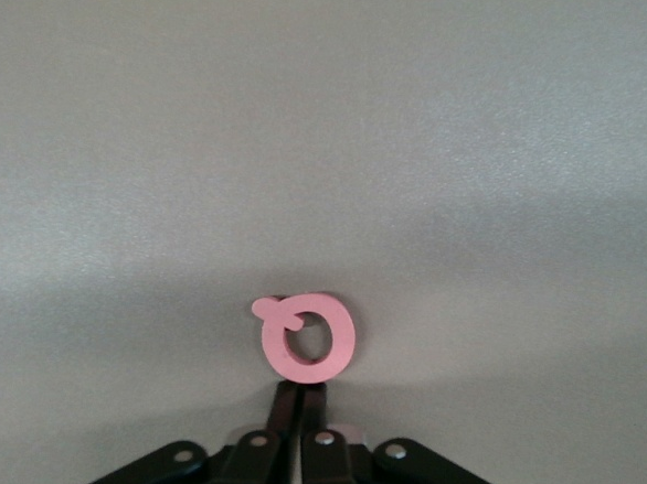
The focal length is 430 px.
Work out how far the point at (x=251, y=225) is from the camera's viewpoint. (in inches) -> 6.2 inches
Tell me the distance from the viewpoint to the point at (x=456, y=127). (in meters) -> 0.153 meters
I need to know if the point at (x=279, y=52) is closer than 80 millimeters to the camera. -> no
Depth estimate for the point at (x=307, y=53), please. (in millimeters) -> 156 millimeters
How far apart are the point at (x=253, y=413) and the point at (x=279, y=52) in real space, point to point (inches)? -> 5.3 inches
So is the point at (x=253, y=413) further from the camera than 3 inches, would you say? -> yes
